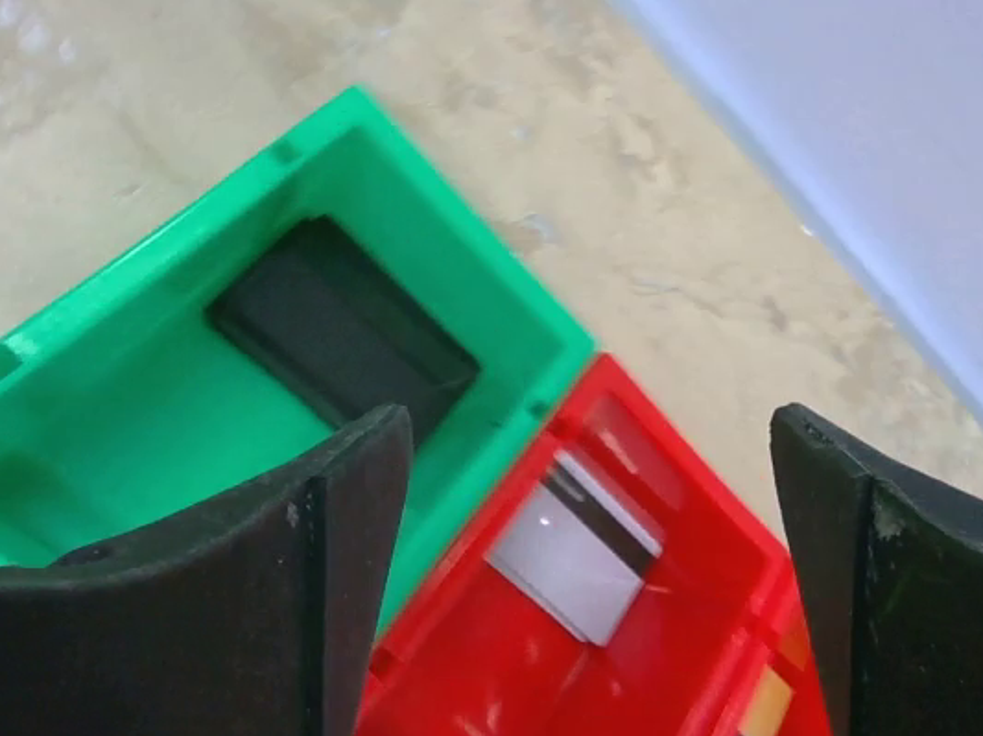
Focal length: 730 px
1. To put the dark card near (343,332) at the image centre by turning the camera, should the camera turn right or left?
left
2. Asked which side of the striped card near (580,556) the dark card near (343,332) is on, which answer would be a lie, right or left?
right
